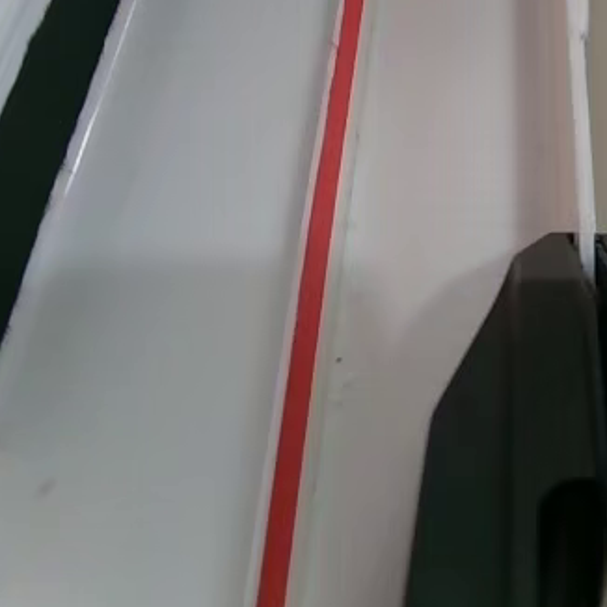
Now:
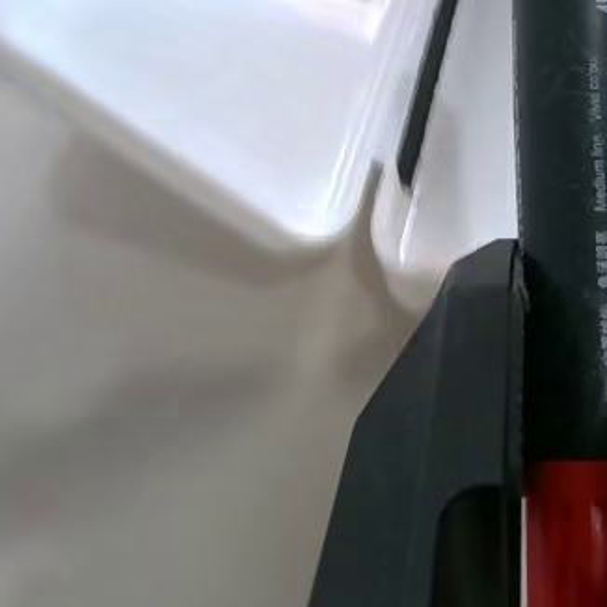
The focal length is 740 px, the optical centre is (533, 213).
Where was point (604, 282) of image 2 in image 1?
moved
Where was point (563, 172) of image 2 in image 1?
moved
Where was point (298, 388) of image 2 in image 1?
out of view
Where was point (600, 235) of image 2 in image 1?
moved
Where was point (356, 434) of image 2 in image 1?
on the gripper
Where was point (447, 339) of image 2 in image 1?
on the gripper
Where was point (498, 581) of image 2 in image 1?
on the gripper
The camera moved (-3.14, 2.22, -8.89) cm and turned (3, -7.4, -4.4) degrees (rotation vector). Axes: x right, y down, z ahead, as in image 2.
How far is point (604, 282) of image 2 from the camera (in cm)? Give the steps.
Same point in image 1: it moved, so can't triangulate
Depth ~ 8.6 cm
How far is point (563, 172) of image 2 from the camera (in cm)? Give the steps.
Same point in image 1: it moved, so can't triangulate
Depth ~ 9.4 cm
